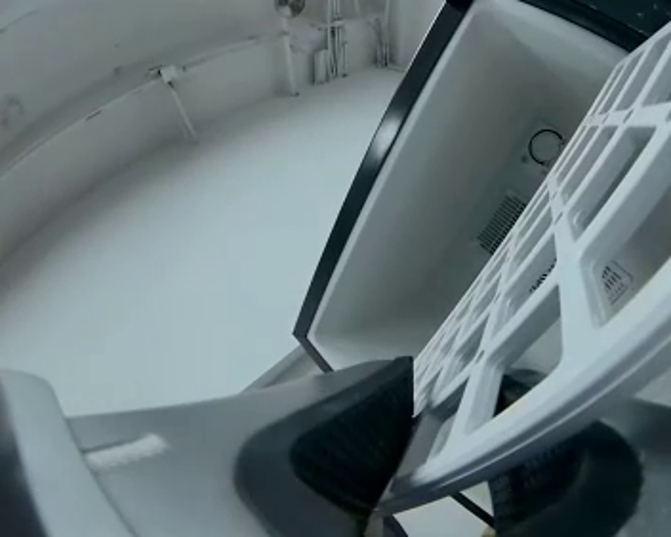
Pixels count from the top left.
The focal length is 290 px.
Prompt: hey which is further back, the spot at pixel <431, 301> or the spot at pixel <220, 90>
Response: the spot at pixel <220, 90>

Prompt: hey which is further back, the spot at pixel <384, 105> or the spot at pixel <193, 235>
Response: the spot at pixel <384, 105>

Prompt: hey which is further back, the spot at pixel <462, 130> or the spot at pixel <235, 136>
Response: the spot at pixel <235, 136>

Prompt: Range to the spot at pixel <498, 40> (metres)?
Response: roughly 0.14 m

